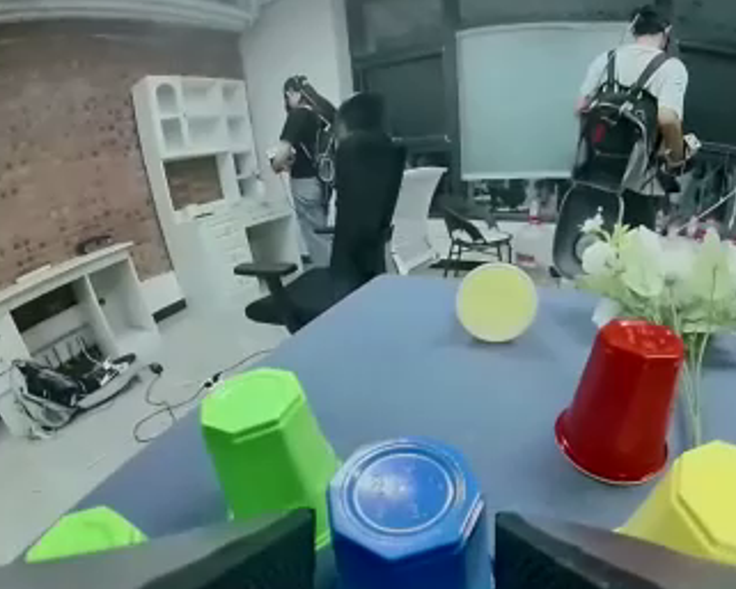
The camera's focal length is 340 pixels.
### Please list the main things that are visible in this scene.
Several coloured cups, white flowers, a table, chairs, white furniture, bags and two people are visible.

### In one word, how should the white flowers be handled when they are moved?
Gently

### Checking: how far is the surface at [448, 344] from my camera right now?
32.0 cm

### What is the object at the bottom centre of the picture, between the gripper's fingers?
It is a blue cup turned upside down.

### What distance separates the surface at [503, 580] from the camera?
6.8 cm

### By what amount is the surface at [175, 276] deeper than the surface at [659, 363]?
283.1 cm

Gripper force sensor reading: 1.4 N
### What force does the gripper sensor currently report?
The gripper sensor reports a force of 1.4 N.

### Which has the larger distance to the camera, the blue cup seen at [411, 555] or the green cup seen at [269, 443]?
the green cup

